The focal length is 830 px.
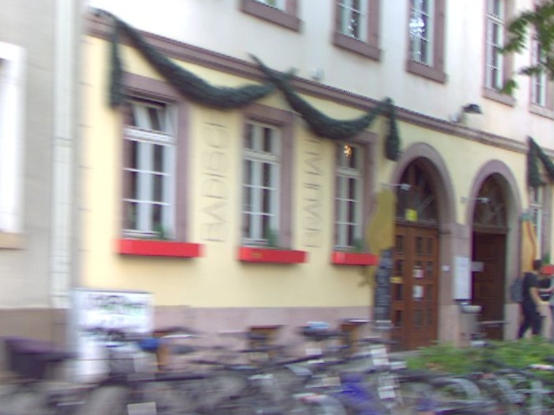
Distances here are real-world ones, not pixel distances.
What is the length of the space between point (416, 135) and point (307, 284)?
4.31m

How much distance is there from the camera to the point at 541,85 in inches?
878

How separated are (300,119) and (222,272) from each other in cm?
301

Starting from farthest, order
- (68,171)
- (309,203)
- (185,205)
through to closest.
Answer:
(309,203), (185,205), (68,171)

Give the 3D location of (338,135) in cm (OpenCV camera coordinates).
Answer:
(96, -115, 1479)

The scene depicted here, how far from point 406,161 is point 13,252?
11.4 m

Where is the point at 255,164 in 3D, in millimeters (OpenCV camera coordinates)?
(-368, -640, 13406)

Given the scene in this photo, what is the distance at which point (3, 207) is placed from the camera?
9.27 meters

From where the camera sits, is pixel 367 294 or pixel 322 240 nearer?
pixel 322 240

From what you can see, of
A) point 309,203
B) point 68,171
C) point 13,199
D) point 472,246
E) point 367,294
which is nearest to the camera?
point 13,199

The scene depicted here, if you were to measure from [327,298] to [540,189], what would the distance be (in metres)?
9.61

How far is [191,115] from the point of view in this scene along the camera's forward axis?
1181cm

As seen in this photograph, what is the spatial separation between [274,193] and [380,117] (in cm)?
310

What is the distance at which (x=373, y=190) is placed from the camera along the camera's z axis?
617 inches

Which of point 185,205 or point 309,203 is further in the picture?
point 309,203

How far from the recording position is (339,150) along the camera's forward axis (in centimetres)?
1476

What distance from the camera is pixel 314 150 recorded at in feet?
46.4

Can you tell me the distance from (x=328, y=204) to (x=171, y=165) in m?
3.59

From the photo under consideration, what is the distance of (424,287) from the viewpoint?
17566 millimetres

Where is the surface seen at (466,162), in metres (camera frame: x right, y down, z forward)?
(3.66, -0.83, 18.44)

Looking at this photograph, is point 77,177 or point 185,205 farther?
point 185,205

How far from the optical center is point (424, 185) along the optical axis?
18672 millimetres

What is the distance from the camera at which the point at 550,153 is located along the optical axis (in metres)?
21.4
